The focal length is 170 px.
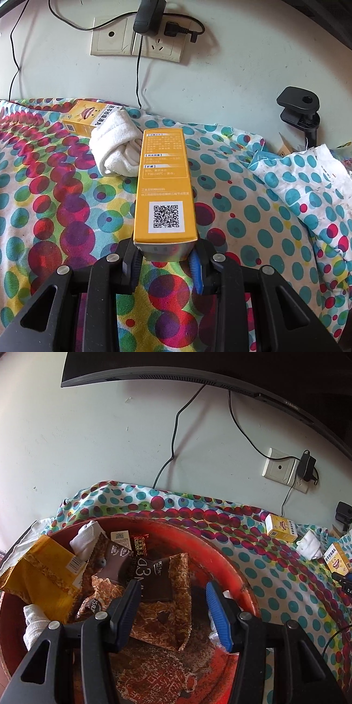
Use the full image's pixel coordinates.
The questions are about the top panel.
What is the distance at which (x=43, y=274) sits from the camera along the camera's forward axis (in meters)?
0.08

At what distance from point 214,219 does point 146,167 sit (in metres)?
0.10

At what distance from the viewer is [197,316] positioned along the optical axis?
0.09 m

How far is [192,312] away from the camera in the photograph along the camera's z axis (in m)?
0.09

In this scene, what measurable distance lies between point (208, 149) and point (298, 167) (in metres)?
0.16

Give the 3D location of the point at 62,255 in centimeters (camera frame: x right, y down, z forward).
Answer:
(-9.3, 6.5, 10.2)

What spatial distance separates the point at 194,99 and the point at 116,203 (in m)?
0.23

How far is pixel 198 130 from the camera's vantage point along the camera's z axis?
30.4 centimetres

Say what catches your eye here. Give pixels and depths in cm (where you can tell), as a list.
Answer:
- black clamp [299, 108]
- plugged charger [149, 16]
- polka-dot cloth [29, 203]: 12.3 cm
- long yellow box [165, 186]: 8.8 cm
- white rolled sock [117, 146]: 14.9 cm

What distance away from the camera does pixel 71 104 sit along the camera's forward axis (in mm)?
276

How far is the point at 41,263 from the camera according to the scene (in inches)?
3.50

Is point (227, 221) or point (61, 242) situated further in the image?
point (227, 221)

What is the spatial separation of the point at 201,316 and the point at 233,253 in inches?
2.69

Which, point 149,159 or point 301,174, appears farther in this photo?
point 301,174

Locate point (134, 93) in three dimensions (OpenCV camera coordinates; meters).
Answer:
(-0.076, -0.158, 0.281)

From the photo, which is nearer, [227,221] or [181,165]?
[181,165]

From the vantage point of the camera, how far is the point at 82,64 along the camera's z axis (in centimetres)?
23.6

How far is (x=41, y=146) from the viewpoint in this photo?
0.19m
